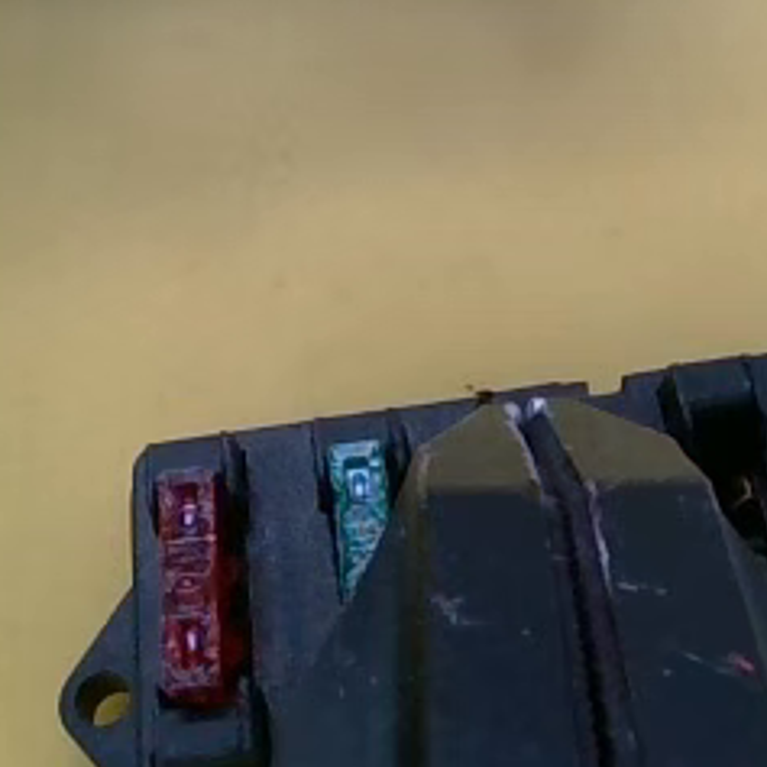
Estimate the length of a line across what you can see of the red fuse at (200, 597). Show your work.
Physical span ≈ 2.2 cm
Endpoints: (198, 470), (203, 706)
Apparent span = √((203 − 198)² + (706 − 470)²) = 236 px
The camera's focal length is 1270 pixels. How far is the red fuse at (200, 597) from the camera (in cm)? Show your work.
Distance = focal length × physical span ÷ apparent span = 1270 × 2.2 ÷ 236 = 11.8 cm
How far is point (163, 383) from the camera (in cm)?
15.5
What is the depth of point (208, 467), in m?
0.120
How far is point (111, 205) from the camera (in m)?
0.169
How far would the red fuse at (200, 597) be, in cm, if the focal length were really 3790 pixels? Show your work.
Distance = focal length × physical span ÷ apparent span = 3790 × 2.2 ÷ 236 = 35.3 cm
